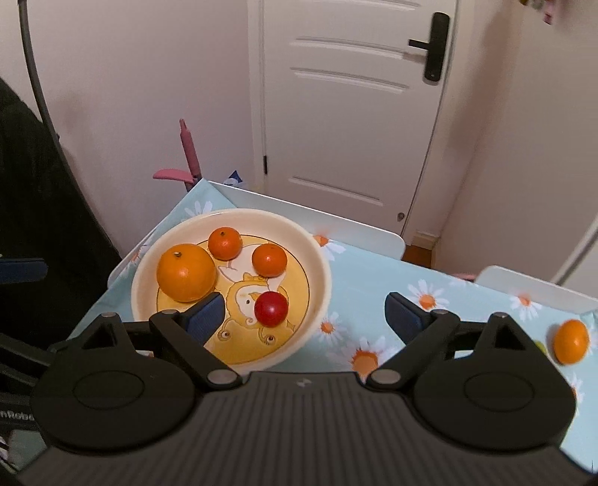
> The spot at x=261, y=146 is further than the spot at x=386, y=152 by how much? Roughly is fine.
Along the optical axis, the spot at x=261, y=146 is offset behind the spot at x=386, y=152 by 22 cm.
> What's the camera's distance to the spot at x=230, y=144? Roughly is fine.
The spot at x=230, y=144 lies at roughly 118 cm from the camera.
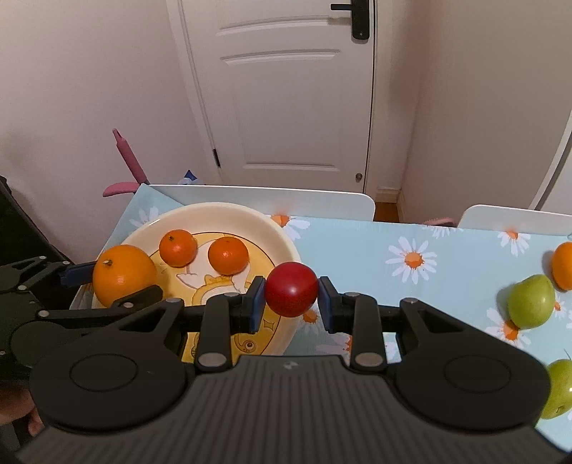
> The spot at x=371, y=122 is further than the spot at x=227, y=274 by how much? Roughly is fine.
Along the optical axis, the spot at x=371, y=122 is offset behind the spot at x=227, y=274 by 83 cm.
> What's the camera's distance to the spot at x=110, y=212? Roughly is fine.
The spot at x=110, y=212 lies at roughly 73 cm from the camera.
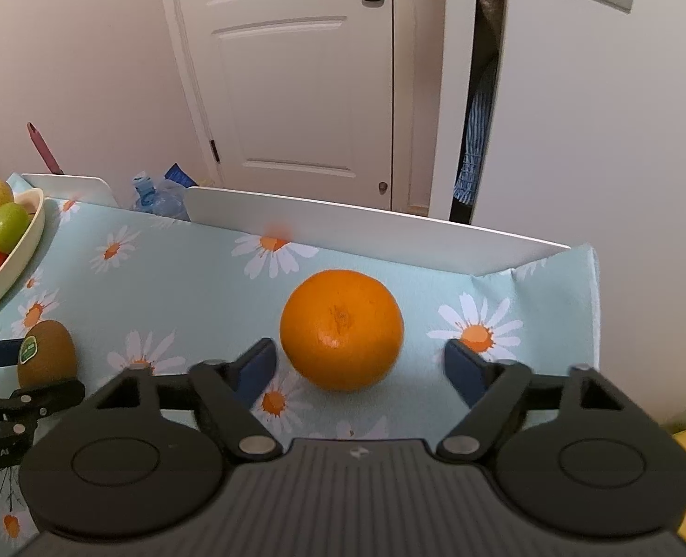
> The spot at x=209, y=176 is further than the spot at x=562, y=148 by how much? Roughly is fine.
Along the optical axis, the spot at x=209, y=176 is offset behind the spot at x=562, y=148 by 126 cm.
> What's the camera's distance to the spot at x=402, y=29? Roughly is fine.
The spot at x=402, y=29 lies at roughly 78 cm from the camera.
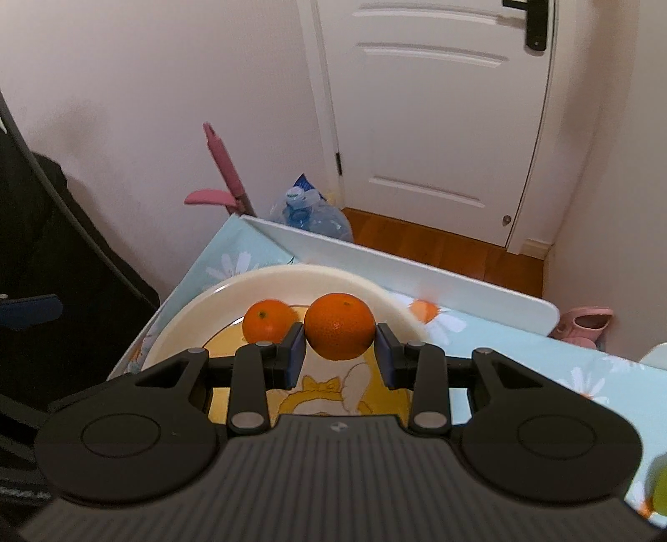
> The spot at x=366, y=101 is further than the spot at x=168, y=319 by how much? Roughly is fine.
Along the optical axis, the spot at x=366, y=101 is offset behind the spot at x=168, y=319 by 82 cm.
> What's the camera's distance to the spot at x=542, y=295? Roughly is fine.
The spot at x=542, y=295 lies at roughly 104 cm from the camera.
